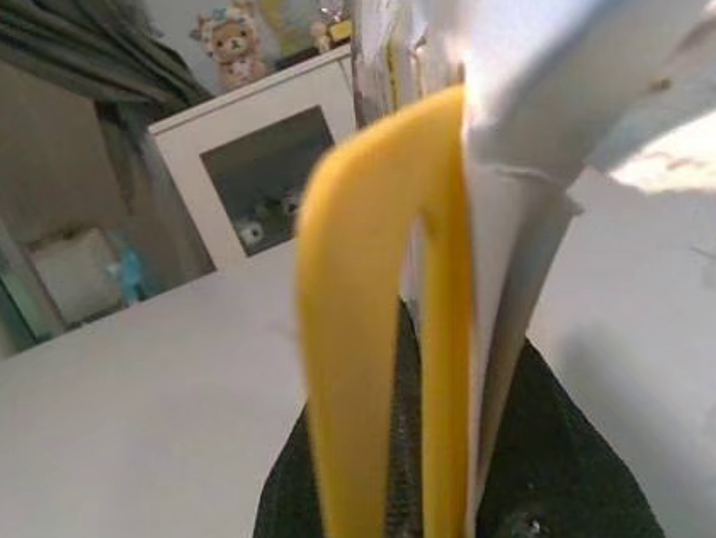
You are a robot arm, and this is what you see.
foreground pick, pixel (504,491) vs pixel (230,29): Pixel (504,491)
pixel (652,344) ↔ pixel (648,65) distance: 310 millimeters
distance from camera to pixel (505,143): 59 millimeters
